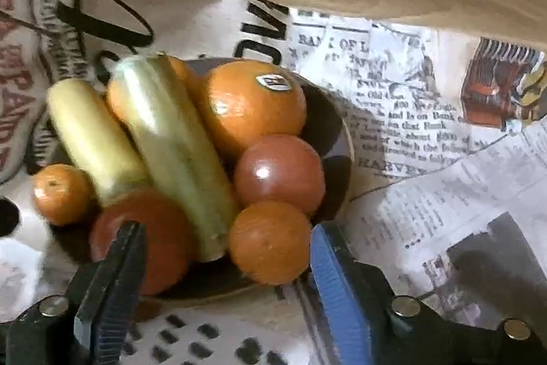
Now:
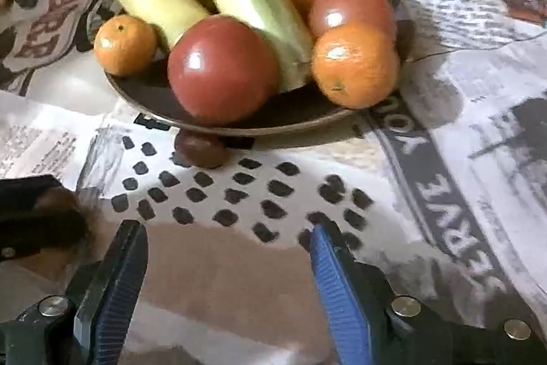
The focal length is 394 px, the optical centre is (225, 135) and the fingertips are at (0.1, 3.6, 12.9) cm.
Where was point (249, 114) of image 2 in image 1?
[169, 287]
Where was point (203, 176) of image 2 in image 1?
[135, 329]
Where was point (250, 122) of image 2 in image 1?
[171, 293]
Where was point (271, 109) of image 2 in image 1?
[192, 278]
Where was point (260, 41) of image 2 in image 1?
[181, 211]
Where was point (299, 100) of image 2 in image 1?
[219, 267]
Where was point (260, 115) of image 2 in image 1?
[180, 286]
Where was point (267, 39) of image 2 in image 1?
[188, 208]
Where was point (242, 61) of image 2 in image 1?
[162, 235]
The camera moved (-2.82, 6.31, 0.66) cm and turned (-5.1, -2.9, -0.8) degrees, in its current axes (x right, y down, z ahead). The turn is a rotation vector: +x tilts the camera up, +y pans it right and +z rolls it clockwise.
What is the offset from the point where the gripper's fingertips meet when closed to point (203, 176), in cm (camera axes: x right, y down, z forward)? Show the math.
In image 1: (135, 329)
Lens distortion: too large to triangulate
Estimated depth ≈ 18.5 cm
Right of the camera = (x - centre x) · depth / focal length = (203 - 225) · 18.5 / 394 = -1.0 cm
Down from the camera = (y - centre y) · depth / focal length = (176 - 135) · 18.5 / 394 = 1.9 cm
Offset = (right, down, depth) - fingertips = (-1.0, 1.9, 18.5) - (0.1, 3.6, 12.9) = (-1.1, -1.7, 5.6) cm
Between the fingers? no
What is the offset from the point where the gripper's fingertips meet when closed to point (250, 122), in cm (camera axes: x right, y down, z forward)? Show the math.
In image 1: (171, 293)
Lens distortion: small
Corrected for the turn = (171, 293) rotated by (5.1, 2.9, 0.8) degrees = (191, 252)
Disparity in y = 252 - 122 = 130 px
Pixels from centre = 252 - 135 = 117 px
Depth = (focal length · move down - pixels from centre · move ahead) / disparity = (394 · 6.31 - 117 · 0.66) / 130 = (2486.14 - 77.22) / 130 = 2408.92 / 130 = 18.5 cm
Right of the camera = (x - centre x) · depth / focal length = (250 - 225) · 18.5 / 394 = 1.2 cm
Down from the camera = (y - centre y) · depth / focal length = (122 - 135) · 18.5 / 394 = -0.6 cm
Offset = (right, down, depth) - fingertips = (1.2, -0.6, 18.5) - (0.1, 3.6, 12.9) = (1.1, -4.2, 5.6) cm
Between the fingers? no
